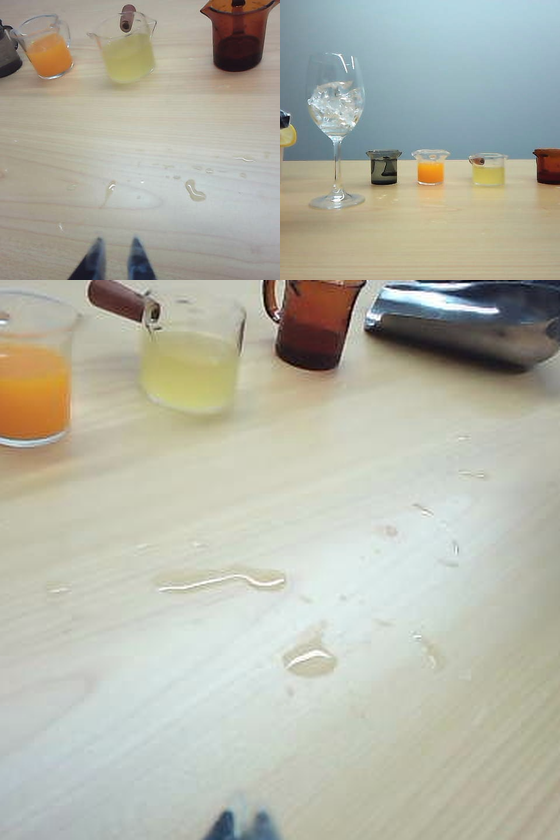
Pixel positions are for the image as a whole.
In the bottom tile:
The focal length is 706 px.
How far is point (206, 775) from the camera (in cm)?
23.6
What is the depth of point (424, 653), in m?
0.30
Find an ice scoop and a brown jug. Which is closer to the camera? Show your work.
Ice scoop: pixel (486, 318), depth ≈ 56.8 cm
Brown jug: pixel (316, 312), depth ≈ 48.9 cm
Compare the depths: 48.9 < 56.8
Closer to the camera: brown jug
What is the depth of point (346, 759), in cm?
25.2
